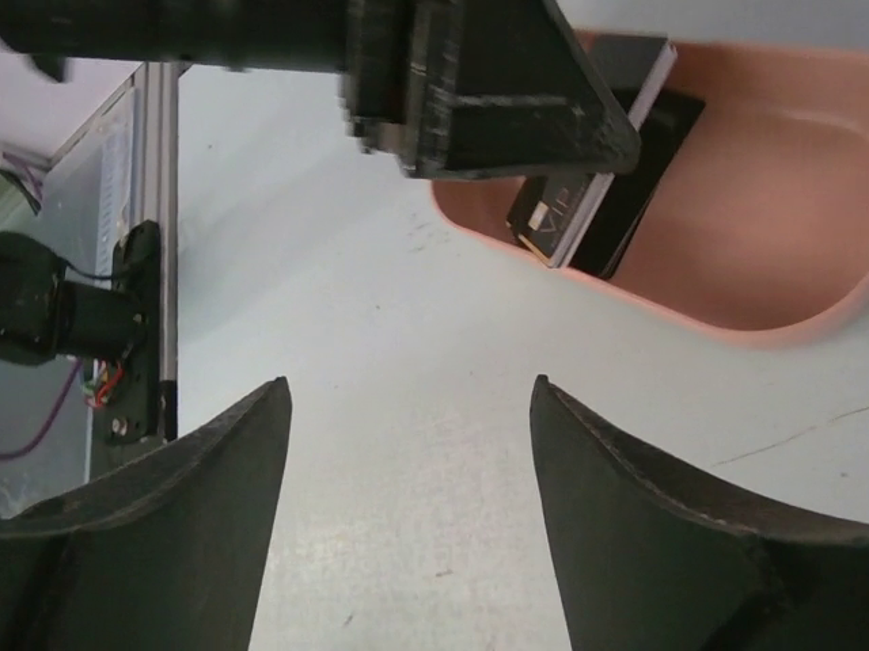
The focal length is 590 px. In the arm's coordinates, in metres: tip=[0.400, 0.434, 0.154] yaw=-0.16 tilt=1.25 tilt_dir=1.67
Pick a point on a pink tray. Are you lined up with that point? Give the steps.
Pink tray: pixel (800, 172)
Going straight down, the gripper lands at: (600, 432)
Offset right in the picture ≈ 0.090 m
Offset up in the picture ≈ 0.095 m
Picture right, in the arm's axes = (cos(yaw), sin(yaw)) = (cos(-0.16), sin(-0.16)) = (0.987, -0.159)
Picture up, in the arm's axes = (-sin(yaw), cos(yaw)) = (0.159, 0.987)
Move = offset right · picture right + offset up · picture up = 0.090 · (0.987, -0.159) + 0.095 · (0.159, 0.987) = (0.104, 0.079) m
New position = tip + move = (0.400, 0.434) + (0.104, 0.079) = (0.504, 0.513) m
Distance to move = √(0.104² + 0.079²) = 0.131 m
Lined up (within 0.02 m)? 0.131 ≥ 0.02, so no
